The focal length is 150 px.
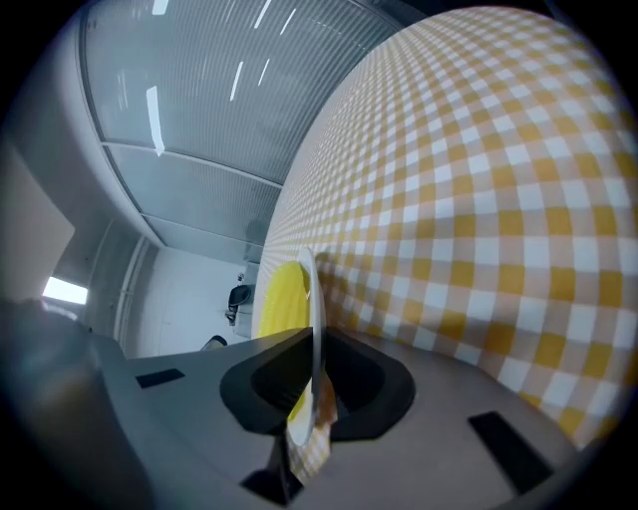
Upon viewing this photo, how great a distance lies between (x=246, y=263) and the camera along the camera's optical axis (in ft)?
8.389

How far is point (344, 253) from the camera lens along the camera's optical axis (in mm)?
126

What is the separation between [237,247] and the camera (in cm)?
196.4

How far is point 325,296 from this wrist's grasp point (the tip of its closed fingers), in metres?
0.035

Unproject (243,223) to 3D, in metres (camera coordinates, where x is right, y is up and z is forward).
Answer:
(-0.775, 0.321, 1.422)

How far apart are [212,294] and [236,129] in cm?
270.0

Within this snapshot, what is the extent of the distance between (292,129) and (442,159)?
2.777 feet

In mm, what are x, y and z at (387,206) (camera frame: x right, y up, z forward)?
(45, 32, 93)

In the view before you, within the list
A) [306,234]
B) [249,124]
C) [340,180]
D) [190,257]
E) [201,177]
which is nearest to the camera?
[340,180]

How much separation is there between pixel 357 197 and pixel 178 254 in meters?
3.315

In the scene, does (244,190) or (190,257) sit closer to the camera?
(244,190)

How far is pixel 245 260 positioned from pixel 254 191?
1.682m

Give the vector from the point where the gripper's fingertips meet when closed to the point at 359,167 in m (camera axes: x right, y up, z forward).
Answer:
(0.046, 0.140, 0.029)

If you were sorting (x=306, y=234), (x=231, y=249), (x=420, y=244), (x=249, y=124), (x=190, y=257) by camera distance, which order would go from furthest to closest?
(x=190, y=257) > (x=231, y=249) > (x=249, y=124) > (x=306, y=234) > (x=420, y=244)

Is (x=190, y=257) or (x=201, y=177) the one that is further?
(x=190, y=257)

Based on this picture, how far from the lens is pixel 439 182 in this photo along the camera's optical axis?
0.062 metres

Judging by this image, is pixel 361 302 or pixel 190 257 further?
pixel 190 257

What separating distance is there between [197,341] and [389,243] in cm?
336.1

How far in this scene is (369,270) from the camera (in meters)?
0.096

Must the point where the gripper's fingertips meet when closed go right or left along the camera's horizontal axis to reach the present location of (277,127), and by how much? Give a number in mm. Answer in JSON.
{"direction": "left", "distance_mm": 209}

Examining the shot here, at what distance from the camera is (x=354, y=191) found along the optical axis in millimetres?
134

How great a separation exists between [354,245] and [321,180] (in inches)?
6.24

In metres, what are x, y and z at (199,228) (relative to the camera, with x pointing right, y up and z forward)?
(-1.436, 0.318, 1.512)

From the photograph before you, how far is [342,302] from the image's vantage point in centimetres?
11.1

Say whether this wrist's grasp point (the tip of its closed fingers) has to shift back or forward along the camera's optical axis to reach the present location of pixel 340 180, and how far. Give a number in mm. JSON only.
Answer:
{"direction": "forward", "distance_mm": 60}

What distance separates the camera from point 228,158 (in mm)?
767

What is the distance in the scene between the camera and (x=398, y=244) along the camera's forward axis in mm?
80
